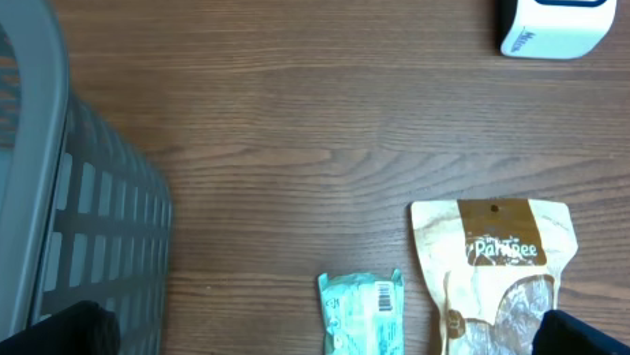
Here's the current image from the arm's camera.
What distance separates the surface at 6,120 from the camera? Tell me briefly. Roughly 34.2 cm from the viewpoint.
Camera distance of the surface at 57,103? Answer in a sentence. It's about 13.5 cm away.
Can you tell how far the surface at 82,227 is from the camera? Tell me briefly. 22.0 cm or so.
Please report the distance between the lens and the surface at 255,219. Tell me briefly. Roughly 43.2 cm from the viewpoint.
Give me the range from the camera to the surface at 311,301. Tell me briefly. Around 41.8 cm.
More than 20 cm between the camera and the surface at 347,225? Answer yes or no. yes
